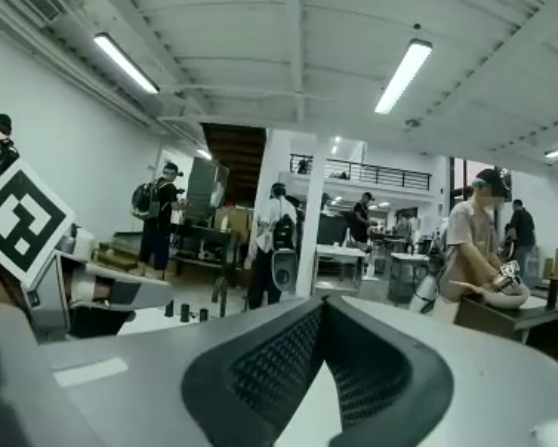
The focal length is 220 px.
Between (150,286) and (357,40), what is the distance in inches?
90.80

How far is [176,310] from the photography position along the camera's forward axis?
238.2 centimetres

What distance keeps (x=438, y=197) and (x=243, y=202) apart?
3.921 meters

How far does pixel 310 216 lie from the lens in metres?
3.260

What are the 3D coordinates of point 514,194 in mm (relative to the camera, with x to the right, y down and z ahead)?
(4983, -419, 3143)

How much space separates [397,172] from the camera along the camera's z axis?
3.944 m

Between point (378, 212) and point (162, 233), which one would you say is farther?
point (378, 212)

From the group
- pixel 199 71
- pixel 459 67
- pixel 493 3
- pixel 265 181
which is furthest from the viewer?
pixel 265 181

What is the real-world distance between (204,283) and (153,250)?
870 millimetres

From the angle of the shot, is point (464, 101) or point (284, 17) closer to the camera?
point (284, 17)

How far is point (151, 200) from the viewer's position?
2564mm

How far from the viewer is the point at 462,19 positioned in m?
0.894

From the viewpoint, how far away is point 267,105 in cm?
320.3

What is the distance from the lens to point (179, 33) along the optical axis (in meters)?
1.797

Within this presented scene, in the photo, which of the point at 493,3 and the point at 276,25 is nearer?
the point at 493,3

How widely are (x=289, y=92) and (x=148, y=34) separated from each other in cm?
170.1

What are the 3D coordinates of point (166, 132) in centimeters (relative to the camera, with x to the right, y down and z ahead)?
(-227.6, -169.5, 408.5)

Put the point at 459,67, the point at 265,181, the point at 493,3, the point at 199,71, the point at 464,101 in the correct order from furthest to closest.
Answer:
the point at 265,181, the point at 199,71, the point at 464,101, the point at 459,67, the point at 493,3

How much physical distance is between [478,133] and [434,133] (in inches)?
29.08

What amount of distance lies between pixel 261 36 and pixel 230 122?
6.085 feet

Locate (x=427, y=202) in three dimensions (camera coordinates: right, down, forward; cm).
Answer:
(293.5, -35.7, 382.2)

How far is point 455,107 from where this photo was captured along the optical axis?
72.21 inches

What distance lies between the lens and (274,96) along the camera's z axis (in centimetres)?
288.8
